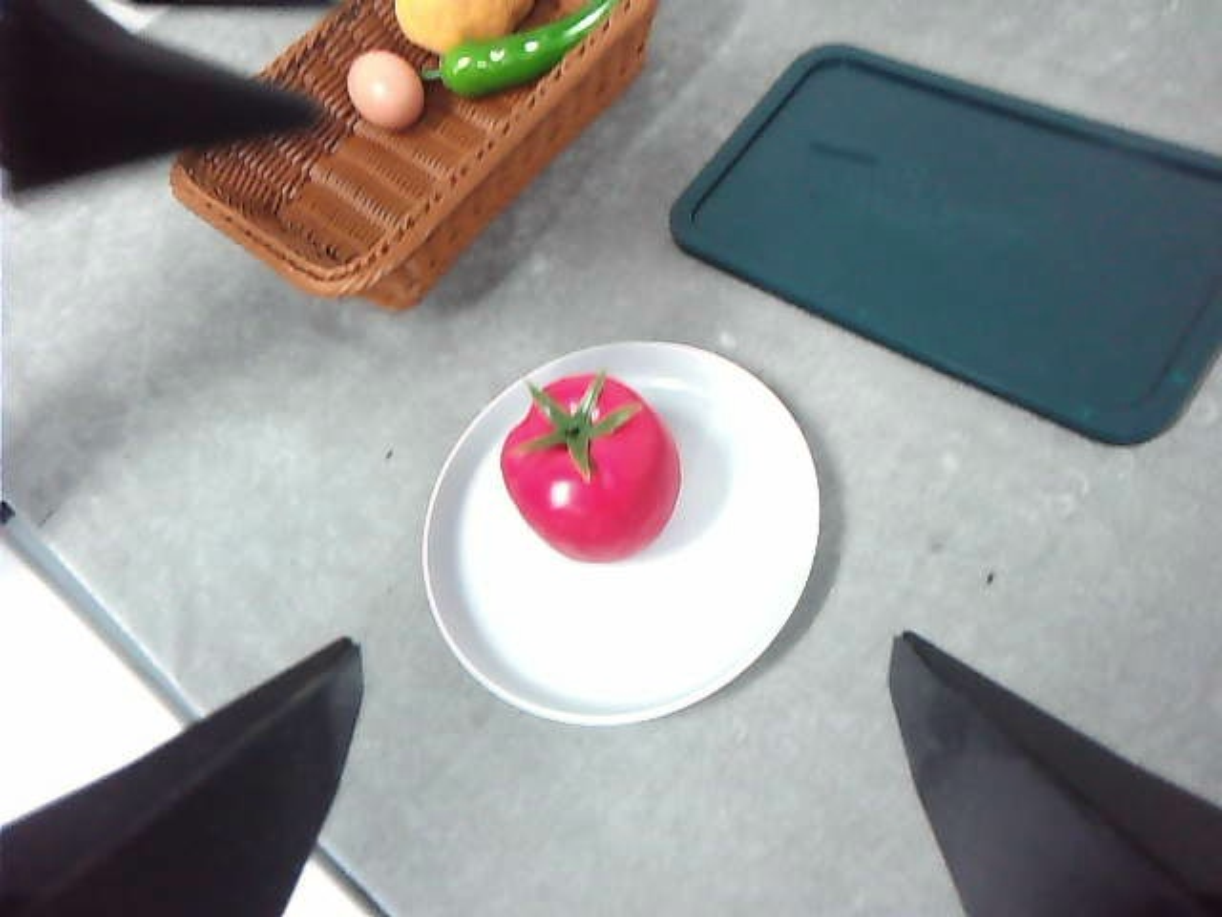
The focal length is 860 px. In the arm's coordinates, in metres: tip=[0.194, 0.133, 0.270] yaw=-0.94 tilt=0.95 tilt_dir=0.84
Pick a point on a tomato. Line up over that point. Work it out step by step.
Tomato: pixel (589, 472)
Spot straight below the gripper: (802, 868)
Gap right in the picture ≈ -0.066 m
Gap up in the picture ≈ 0.142 m
Picture right, in the arm's axes = (cos(yaw), sin(yaw)) = (cos(-0.94), sin(-0.94)) = (0.590, -0.808)
Picture up, in the arm's axes = (-sin(yaw), cos(yaw)) = (0.808, 0.590)
Move = gap right × picture right + gap up × picture up = -0.066 × (0.590, -0.808) + 0.142 × (0.808, 0.590) = (0.076, 0.137) m
New position = tip + move = (0.194, 0.133) + (0.076, 0.137) = (0.270, 0.270) m
Length of the move = √(0.076² + 0.137²) = 0.157 m
Lined up to begin with (within 0.02 m)? 0.157 ≥ 0.02, so no
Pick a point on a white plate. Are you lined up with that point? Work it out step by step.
White plate: pixel (749, 575)
Spot straight below the gripper: (802, 868)
Gap right in the picture ≈ -0.010 m
Gap up in the picture ≈ 0.115 m
Picture right, in the arm's axes = (cos(yaw), sin(yaw)) = (cos(-0.94), sin(-0.94)) = (0.590, -0.808)
Picture up, in the arm's axes = (-sin(yaw), cos(yaw)) = (0.808, 0.590)
Move = gap right × picture right + gap up × picture up = -0.010 × (0.590, -0.808) + 0.115 × (0.808, 0.590) = (0.087, 0.076) m
New position = tip + move = (0.194, 0.133) + (0.087, 0.076) = (0.281, 0.209) m
Length of the move = √(0.087² + 0.076²) = 0.116 m
Lined up (within 0.02 m)? 0.116 ≥ 0.02, so no
